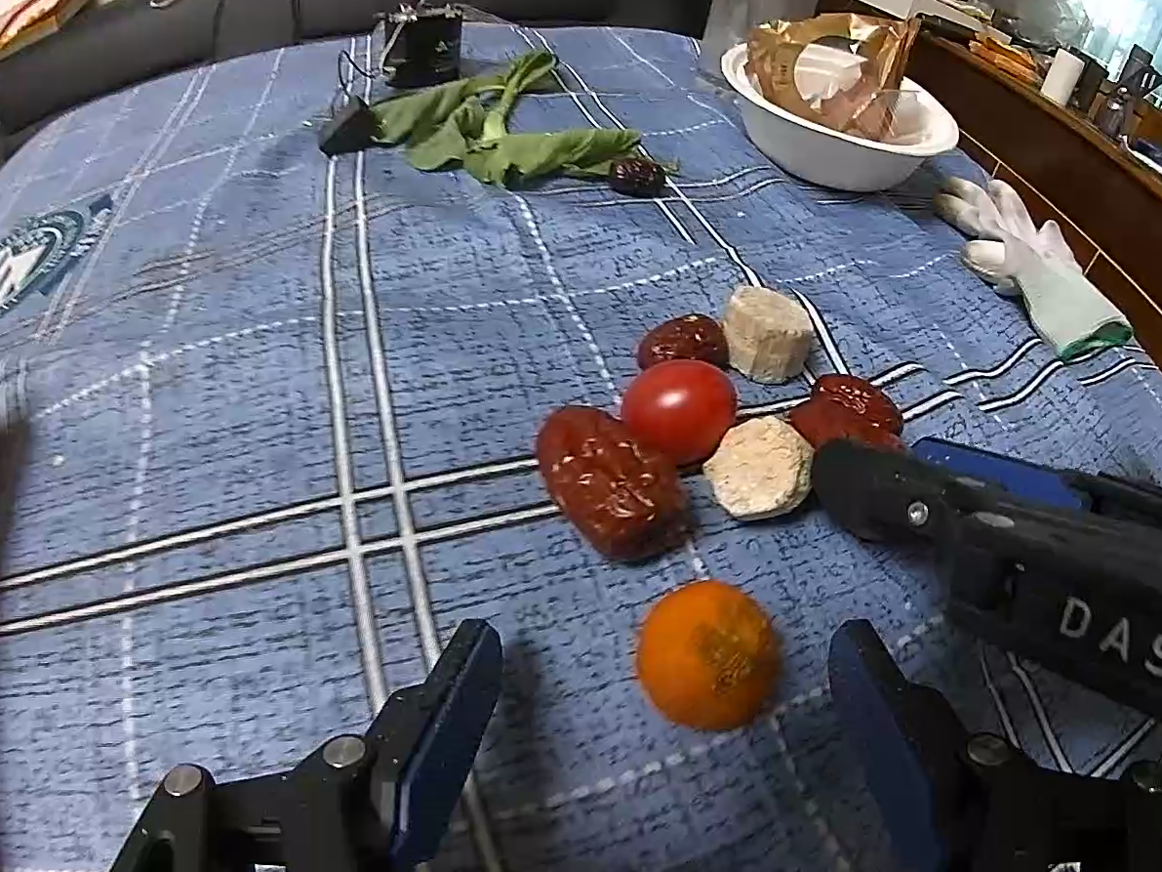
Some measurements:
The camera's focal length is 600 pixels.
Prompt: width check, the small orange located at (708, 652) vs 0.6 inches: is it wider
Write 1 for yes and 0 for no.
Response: 1

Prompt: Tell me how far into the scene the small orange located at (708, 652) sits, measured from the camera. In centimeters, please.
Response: 11.3

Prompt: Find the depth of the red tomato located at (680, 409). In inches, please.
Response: 6.1

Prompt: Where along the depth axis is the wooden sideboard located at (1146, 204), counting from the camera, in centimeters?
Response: 43.6

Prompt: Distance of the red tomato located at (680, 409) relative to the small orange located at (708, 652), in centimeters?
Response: 6.6

